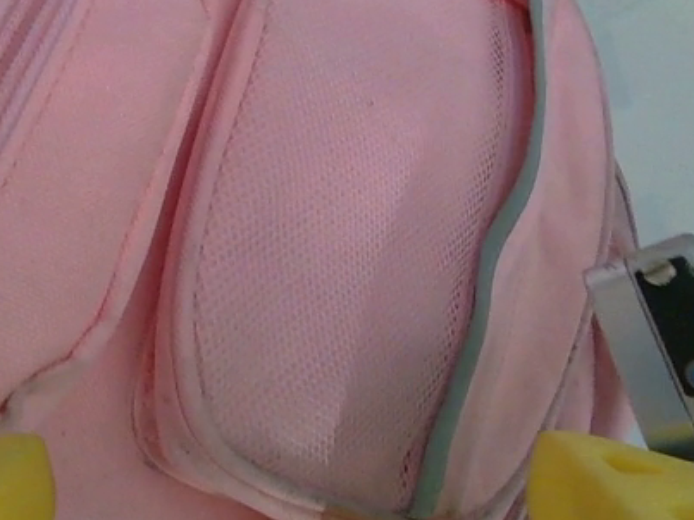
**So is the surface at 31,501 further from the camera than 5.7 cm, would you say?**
yes

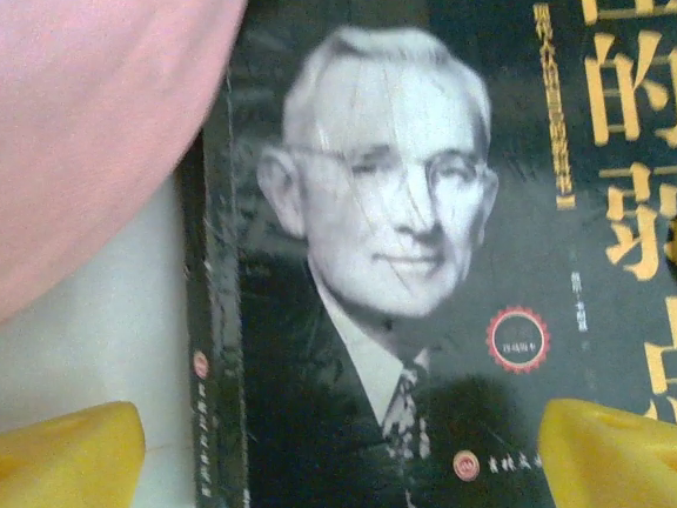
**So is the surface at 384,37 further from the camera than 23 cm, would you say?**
no

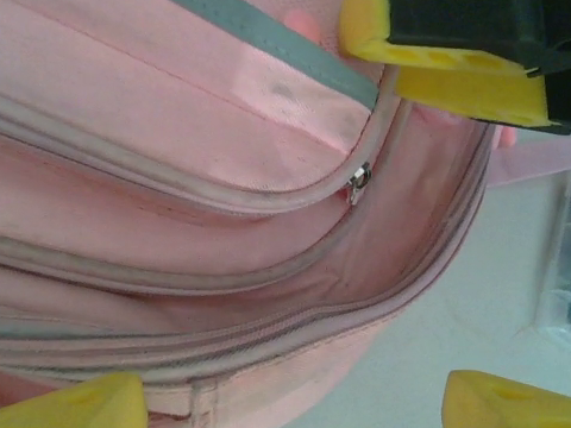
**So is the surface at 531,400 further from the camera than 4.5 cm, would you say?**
yes

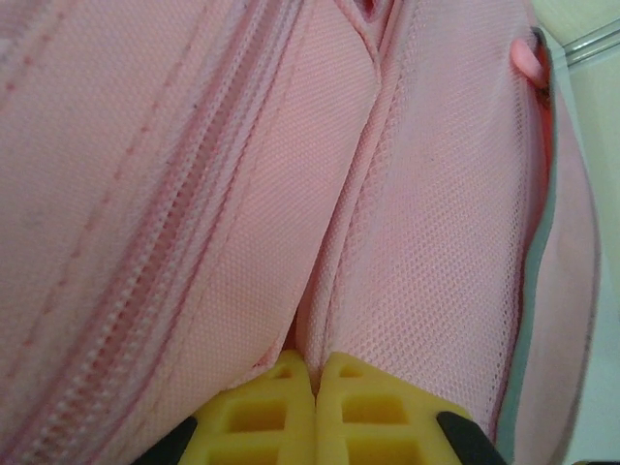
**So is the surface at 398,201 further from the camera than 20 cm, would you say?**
no

